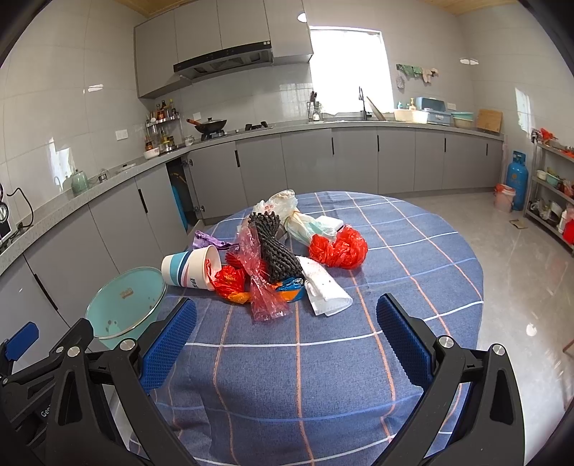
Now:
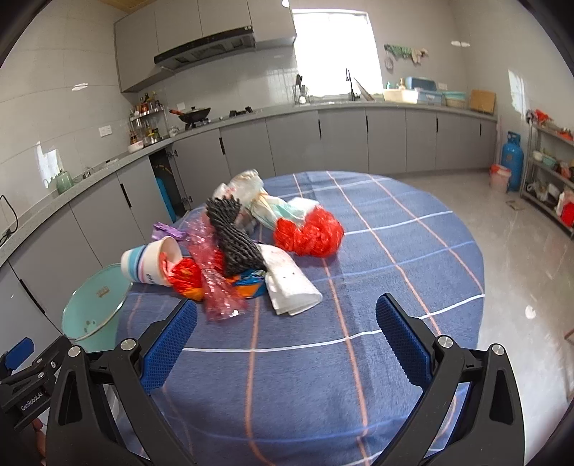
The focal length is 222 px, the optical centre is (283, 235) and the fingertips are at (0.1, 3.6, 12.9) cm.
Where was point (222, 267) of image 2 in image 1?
[268, 274]
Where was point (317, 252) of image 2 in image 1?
[346, 264]
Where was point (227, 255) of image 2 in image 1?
[273, 264]
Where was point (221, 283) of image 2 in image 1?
[268, 288]
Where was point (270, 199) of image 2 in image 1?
[302, 216]
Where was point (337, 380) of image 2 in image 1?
[370, 364]
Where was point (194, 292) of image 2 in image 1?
[239, 296]
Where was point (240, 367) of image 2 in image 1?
[288, 358]
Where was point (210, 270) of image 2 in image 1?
[258, 277]
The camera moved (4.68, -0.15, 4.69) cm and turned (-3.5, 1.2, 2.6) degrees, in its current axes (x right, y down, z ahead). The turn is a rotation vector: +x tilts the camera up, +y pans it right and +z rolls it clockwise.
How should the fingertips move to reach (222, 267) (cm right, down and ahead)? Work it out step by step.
In image 1: (268, 274)
Lens distortion: small
Corrected for the turn = (268, 274) rotated by (3.5, -1.2, -2.6) degrees = (265, 261)
Shift in x = 265 - 222 = 43 px
Pixels from centre = 265 - 283 = -18 px
Depth = (focal length * move right - pixels from centre * move ahead) / shift = (222 * 4.68 - (-18) * 4.69) / 43 = (1038.96 - (-84.42)) / 43 = 1123.38 / 43 = 26.1 cm
Right of the camera ~ -7.5 cm
Down from the camera ~ 3.9 cm
From the fingertips = (right, down, depth) - fingertips = (-7.5, 3.9, 26.1) - (0.1, 3.6, 12.9) = (-7.6, 0.3, 13.2) cm
If I closed now, would that point be between the fingertips? no
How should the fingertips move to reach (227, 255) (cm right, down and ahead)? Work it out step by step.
In image 1: (273, 264)
Lens distortion: small
Corrected for the turn = (273, 264) rotated by (3.5, -1.2, -2.6) degrees = (269, 251)
Shift in x = 269 - 227 = 42 px
Pixels from centre = 269 - 283 = -14 px
Depth = (focal length * move right - pixels from centre * move ahead) / shift = (222 * 4.68 - (-14) * 4.69) / 42 = (1038.96 - (-65.66)) / 42 = 1104.62 / 42 = 26.3 cm
Right of the camera = (x - centre x) * depth / focal length = (227 - 283) * 26.3 / 222 = -6.6 cm
Down from the camera = (y - centre y) * depth / focal length = (255 - 235) * 26.3 / 222 = 2.4 cm
From the fingertips = (right, down, depth) - fingertips = (-6.6, 2.4, 26.3) - (0.1, 3.6, 12.9) = (-6.7, -1.2, 13.4) cm
If I closed now, would that point be between the fingertips? no
